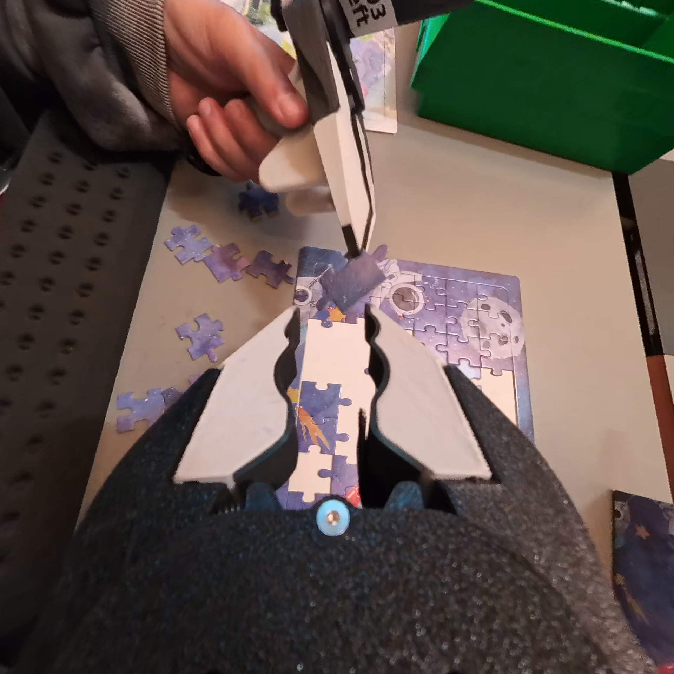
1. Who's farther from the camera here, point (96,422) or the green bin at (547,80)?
green bin at (547,80)
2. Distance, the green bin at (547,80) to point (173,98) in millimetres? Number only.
322
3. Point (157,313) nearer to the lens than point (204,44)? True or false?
False
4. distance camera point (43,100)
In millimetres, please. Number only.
230
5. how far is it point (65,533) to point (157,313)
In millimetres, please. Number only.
156
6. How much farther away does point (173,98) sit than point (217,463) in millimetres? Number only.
133
